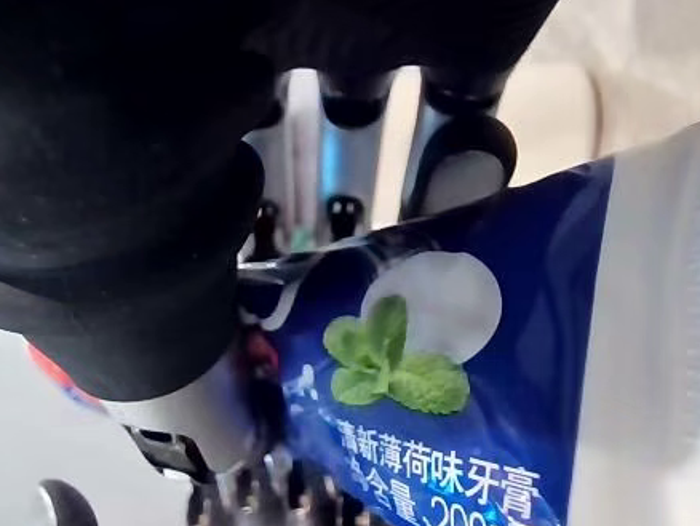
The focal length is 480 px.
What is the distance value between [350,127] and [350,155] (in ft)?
0.04

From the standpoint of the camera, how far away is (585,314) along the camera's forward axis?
0.07 meters

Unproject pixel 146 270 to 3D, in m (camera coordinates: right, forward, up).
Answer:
(-0.030, 0.068, -0.001)

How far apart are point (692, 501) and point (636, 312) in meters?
0.02

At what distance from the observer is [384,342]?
0.267 feet

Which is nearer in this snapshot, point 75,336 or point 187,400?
point 75,336

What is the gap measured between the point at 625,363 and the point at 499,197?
34mm

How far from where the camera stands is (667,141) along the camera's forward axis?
0.235ft

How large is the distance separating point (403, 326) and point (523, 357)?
1.9 centimetres

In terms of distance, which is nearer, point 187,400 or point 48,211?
point 48,211

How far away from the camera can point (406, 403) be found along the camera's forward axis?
80 mm

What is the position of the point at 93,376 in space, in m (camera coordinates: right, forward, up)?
(-0.046, 0.082, -0.020)

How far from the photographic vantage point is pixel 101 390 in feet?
0.28

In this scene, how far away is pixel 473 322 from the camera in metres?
0.07

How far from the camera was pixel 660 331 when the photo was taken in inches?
2.48

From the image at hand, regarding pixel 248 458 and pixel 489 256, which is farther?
pixel 248 458

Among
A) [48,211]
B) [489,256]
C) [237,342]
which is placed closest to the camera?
[48,211]

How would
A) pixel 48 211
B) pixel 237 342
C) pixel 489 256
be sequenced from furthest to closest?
1. pixel 237 342
2. pixel 489 256
3. pixel 48 211

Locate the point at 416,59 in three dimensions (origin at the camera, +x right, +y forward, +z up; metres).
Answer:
(0.010, 0.078, 0.032)

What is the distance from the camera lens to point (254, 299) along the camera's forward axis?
10.9cm

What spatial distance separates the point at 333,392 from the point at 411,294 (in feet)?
0.08

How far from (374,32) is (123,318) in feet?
0.19

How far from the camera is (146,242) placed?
0.212ft
